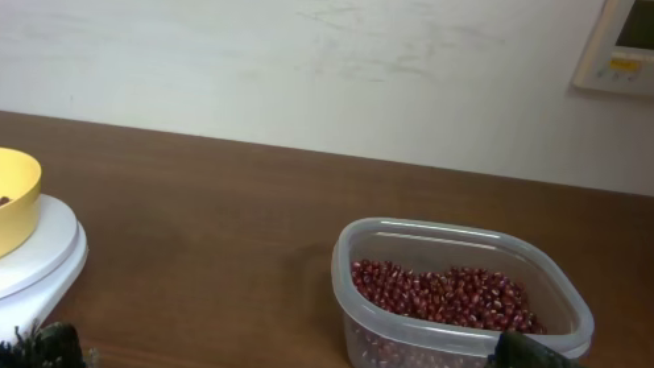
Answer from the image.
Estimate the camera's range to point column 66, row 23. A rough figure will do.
22in.

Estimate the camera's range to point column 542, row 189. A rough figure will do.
25in.

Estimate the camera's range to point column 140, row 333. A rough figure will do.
12in.

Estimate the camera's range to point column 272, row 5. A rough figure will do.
22in.

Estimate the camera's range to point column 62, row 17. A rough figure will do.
22in.

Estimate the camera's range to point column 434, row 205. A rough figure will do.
21in.

